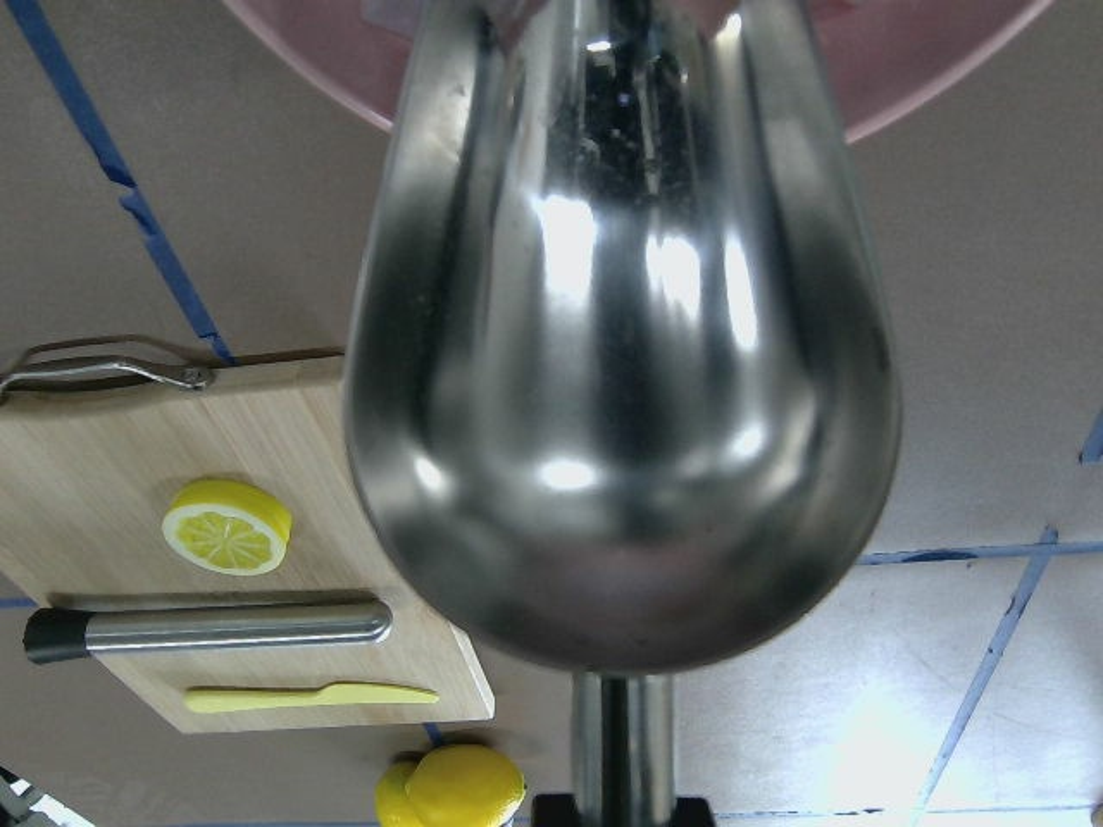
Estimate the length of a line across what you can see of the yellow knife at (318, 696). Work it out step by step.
Real size ≈ 17.1 cm
Edge pixels: (185, 701), (433, 692)
Size in pixels = sqrt((433 - 185)^2 + (701 - 692)^2) = 248 px
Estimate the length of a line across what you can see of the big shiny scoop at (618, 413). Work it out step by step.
Real size ≈ 10.5 cm
Edge pixels: (342, 413), (900, 413)
Size in pixels = 900 - 342 = 558 px
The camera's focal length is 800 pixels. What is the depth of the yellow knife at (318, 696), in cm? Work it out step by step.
Distance from the camera = focal length * real size / size in pixels = 800 * 17.1 / 248 = 55.2 cm
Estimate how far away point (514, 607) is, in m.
0.119
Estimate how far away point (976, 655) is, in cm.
51.7
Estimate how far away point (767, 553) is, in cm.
12.5
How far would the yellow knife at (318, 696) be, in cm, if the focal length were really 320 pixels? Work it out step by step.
Distance from the camera = focal length * real size / size in pixels = 320 * 17.1 / 248 = 22.1 cm
